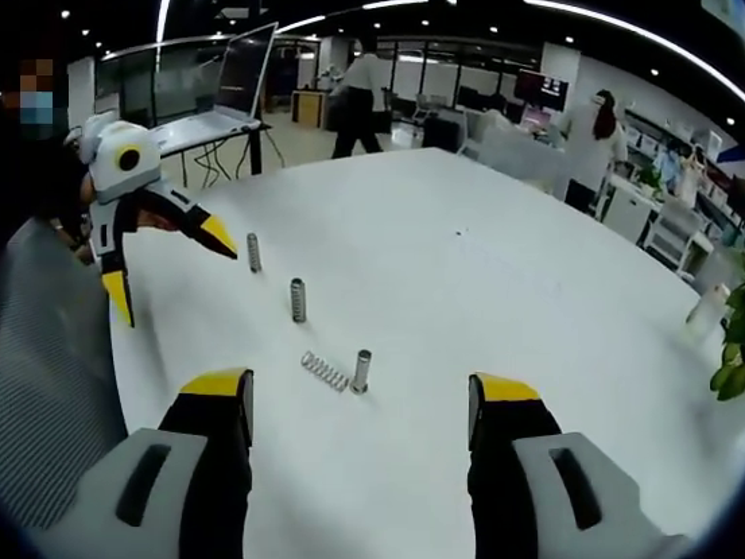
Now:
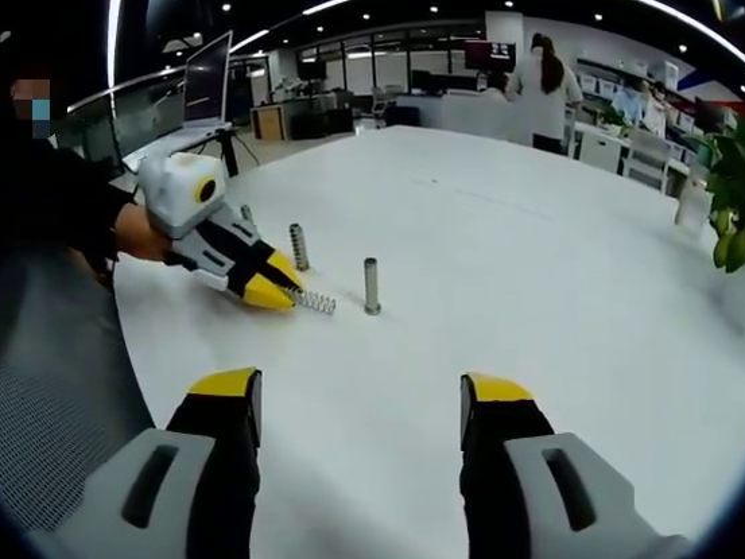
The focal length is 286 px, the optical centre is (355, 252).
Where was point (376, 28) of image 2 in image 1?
[432, 36]
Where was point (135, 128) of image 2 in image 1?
[176, 85]
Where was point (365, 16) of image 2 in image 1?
[424, 22]
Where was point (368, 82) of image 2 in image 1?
[414, 88]
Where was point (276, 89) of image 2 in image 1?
[322, 76]
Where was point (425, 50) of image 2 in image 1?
[476, 67]
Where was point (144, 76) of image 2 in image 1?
[193, 37]
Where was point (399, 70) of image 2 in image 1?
[447, 82]
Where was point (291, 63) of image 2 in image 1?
[342, 53]
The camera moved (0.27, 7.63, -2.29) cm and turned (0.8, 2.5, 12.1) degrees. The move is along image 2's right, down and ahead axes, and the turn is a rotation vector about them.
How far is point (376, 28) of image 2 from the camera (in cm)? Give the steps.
Same point in image 1: (432, 36)
Lens distortion: too large to triangulate
Depth by eye ~ 461.8 cm
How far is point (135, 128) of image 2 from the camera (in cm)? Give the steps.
Same point in image 1: (176, 85)
Lens distortion: too large to triangulate
Depth by eye ~ 398.6 cm
